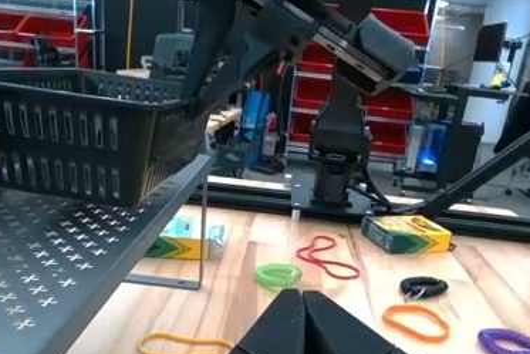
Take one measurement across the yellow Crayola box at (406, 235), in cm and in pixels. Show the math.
Real size ≈ 11.5 cm
Opposite edges: (364, 235), (451, 235)
Apparent size = 451 - 364 = 87 px
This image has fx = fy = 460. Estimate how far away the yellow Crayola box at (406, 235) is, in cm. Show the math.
Depth = focal length * real size / apparent size = 460 * 11.5 / 87 = 60.8 cm
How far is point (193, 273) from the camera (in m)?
0.502
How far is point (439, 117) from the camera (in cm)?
381.0
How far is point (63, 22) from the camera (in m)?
3.586
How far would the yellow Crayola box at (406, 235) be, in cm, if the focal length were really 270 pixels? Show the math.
Depth = focal length * real size / apparent size = 270 * 11.5 / 87 = 35.7 cm
